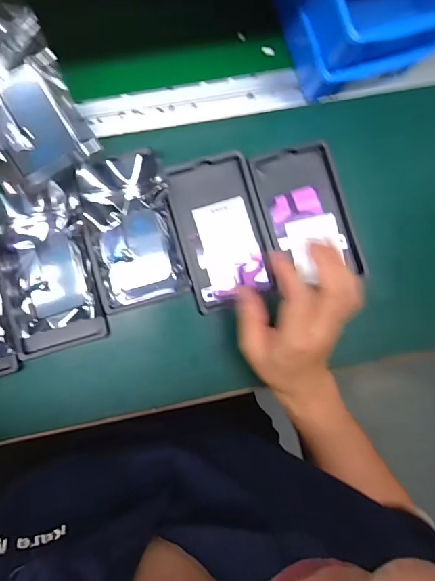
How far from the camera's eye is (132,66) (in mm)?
486

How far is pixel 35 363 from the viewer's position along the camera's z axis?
0.405m

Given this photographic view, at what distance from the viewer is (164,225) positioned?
1.372ft

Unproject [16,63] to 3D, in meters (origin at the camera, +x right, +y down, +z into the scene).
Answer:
(-0.164, -0.185, 0.302)

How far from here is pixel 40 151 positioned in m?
0.331

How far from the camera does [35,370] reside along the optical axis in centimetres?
40.5

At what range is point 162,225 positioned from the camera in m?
0.418

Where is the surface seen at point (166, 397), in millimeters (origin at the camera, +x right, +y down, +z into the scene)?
(-57, 115, 452)

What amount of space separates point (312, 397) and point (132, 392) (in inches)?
7.38

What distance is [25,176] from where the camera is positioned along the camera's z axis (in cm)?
33.8

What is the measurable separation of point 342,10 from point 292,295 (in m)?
0.243

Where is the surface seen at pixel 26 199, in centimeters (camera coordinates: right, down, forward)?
(-19.3, -9.2, 38.6)

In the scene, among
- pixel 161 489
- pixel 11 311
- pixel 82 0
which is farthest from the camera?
pixel 82 0

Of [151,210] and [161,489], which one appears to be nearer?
[161,489]

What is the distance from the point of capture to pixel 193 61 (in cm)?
48.0

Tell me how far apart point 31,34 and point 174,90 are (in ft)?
0.584

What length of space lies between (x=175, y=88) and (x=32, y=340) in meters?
0.317

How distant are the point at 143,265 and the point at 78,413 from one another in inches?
6.60

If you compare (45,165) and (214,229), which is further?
(214,229)

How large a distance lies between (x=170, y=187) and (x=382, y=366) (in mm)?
1167

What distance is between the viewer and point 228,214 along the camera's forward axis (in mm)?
438

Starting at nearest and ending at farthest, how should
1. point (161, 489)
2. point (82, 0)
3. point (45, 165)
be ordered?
point (161, 489), point (45, 165), point (82, 0)

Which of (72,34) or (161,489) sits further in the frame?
(72,34)
